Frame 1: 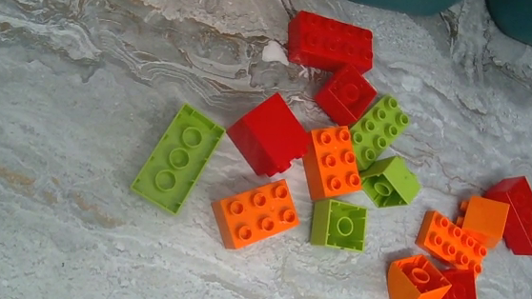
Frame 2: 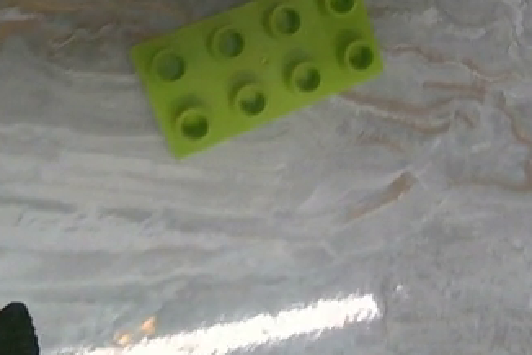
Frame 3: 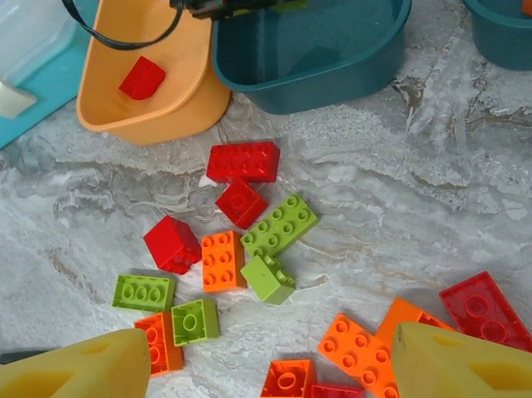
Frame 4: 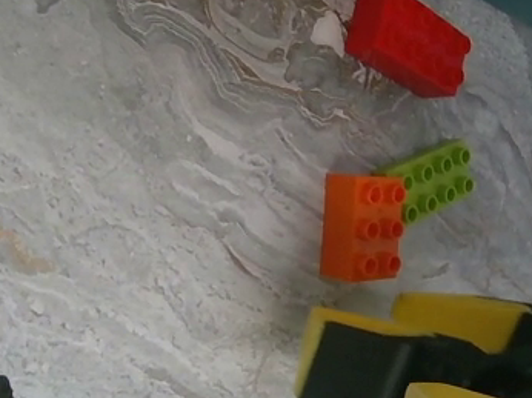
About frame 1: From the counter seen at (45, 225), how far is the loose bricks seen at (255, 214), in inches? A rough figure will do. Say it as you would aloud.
Five inches.
